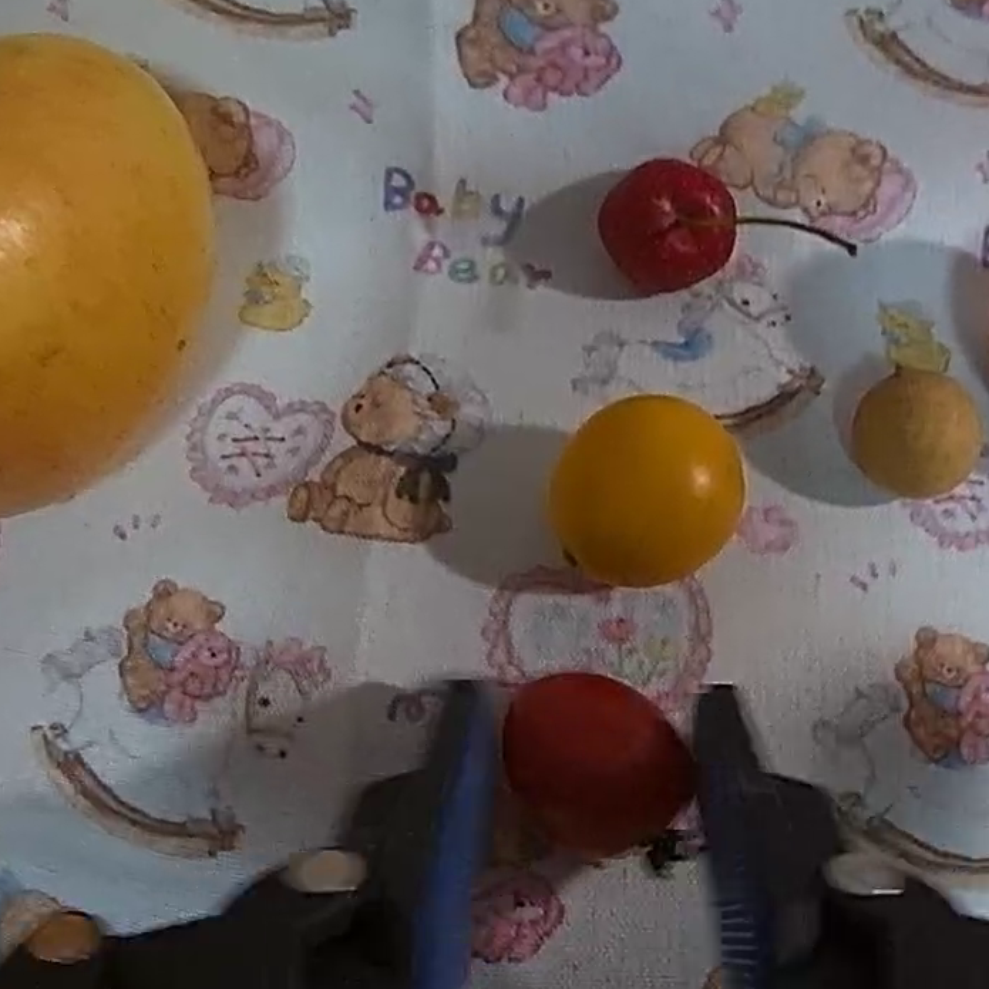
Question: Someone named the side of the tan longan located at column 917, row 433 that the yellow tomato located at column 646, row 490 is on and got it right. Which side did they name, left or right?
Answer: Left.

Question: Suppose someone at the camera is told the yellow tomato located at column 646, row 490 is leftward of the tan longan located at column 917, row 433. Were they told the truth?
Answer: Yes.

